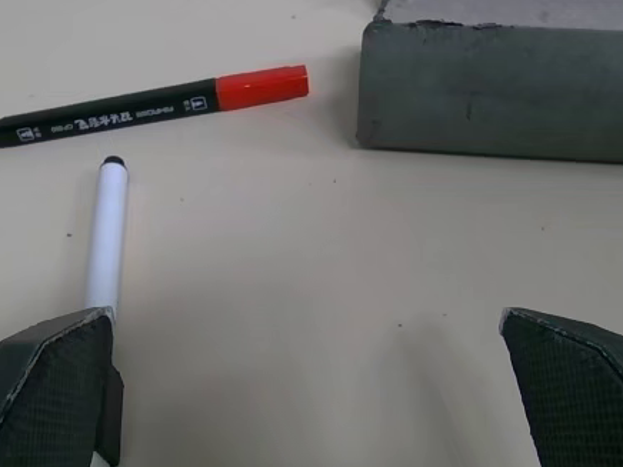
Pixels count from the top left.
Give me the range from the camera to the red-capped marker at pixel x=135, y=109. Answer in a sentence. Its depth is about 191 mm.
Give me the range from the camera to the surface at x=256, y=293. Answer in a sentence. Its depth is about 142 mm.
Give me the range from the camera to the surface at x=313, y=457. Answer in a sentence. Its depth is about 114 mm.
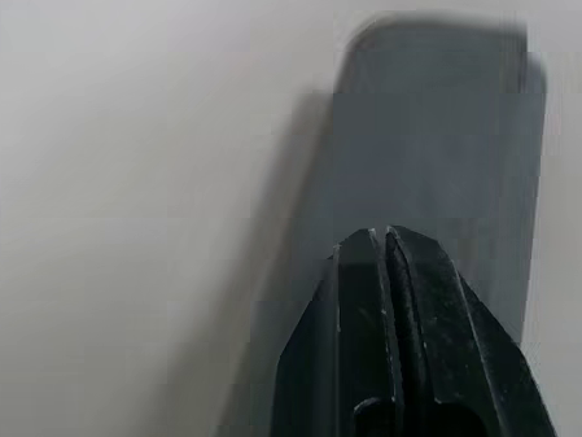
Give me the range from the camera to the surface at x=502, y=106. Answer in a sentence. Its depth is about 122 mm.
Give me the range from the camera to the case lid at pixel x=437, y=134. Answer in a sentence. Its depth is about 118 mm.
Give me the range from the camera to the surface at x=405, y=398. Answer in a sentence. Its depth is about 61 mm.
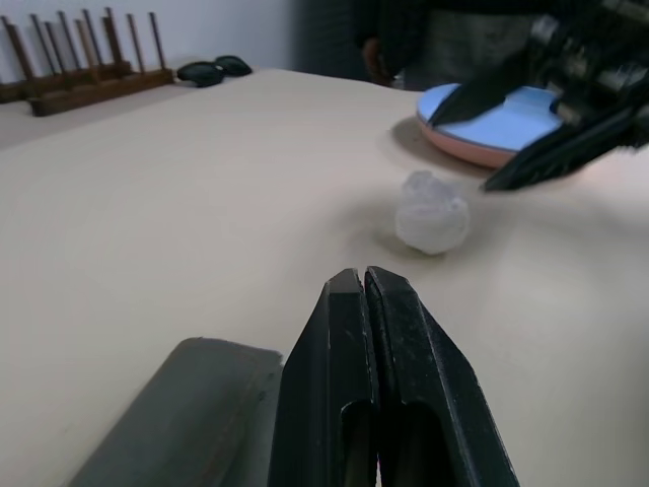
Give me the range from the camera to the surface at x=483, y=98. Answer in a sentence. Its depth is about 238 mm.
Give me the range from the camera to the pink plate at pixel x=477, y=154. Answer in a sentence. Its depth is about 351 mm.
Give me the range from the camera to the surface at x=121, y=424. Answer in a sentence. Its depth is about 132 mm.
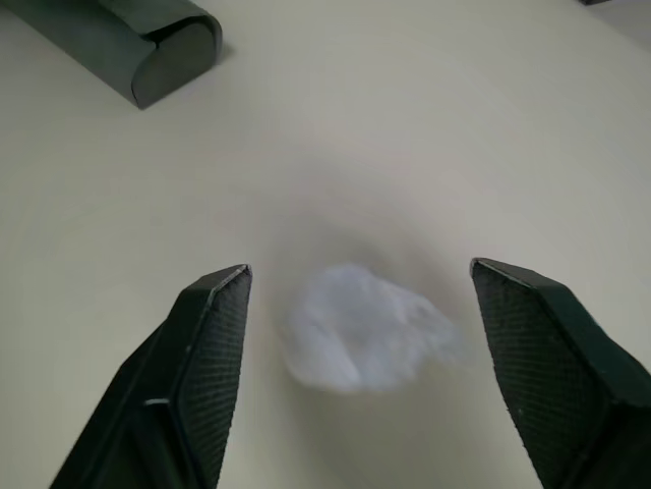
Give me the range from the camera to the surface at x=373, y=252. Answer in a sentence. Its depth is about 160 mm.
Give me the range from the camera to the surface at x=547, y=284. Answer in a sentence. Its depth is about 74 mm.
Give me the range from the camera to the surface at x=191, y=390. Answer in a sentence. Its depth is about 62 mm.
